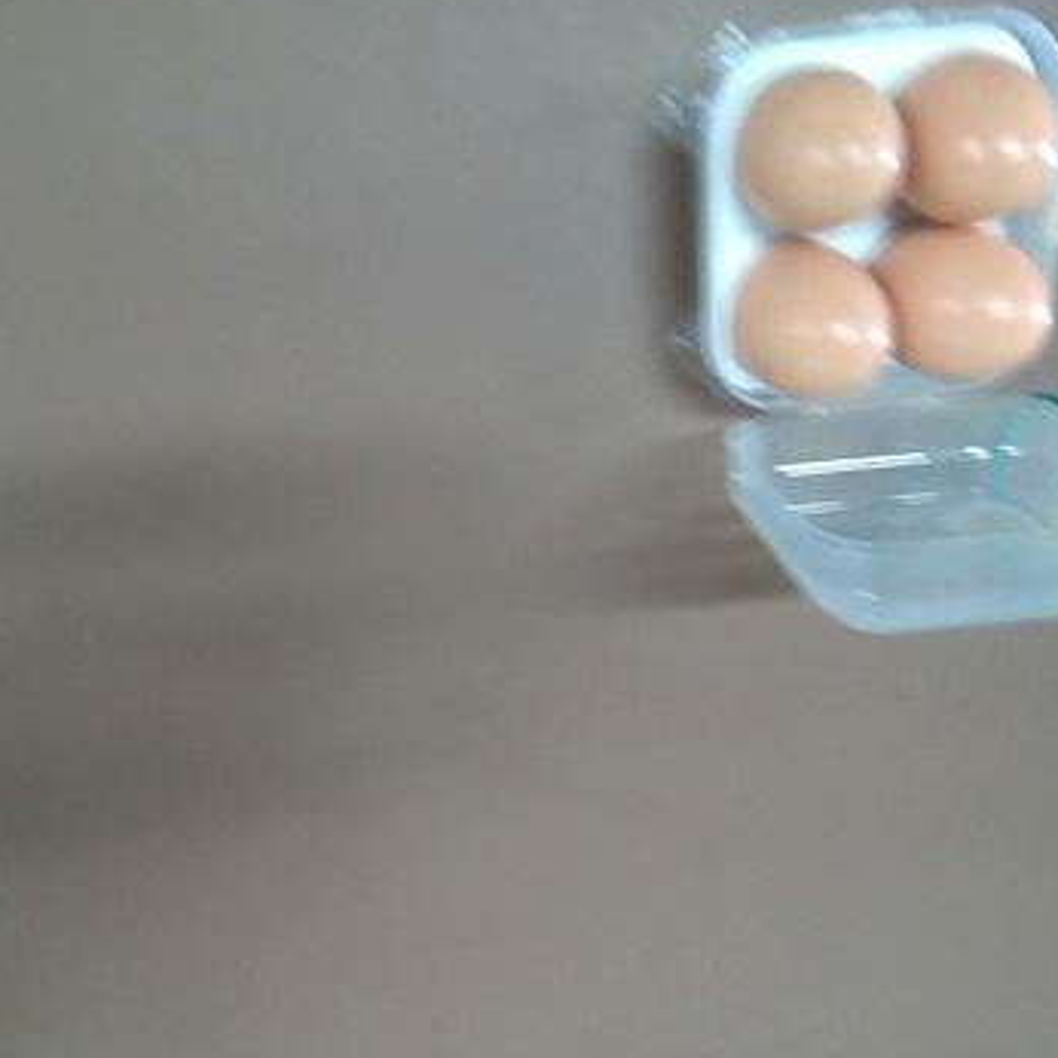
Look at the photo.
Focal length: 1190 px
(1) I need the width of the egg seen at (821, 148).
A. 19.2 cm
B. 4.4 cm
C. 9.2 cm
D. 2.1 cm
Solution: B
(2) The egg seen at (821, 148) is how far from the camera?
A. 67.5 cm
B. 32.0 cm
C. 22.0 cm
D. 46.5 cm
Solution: B
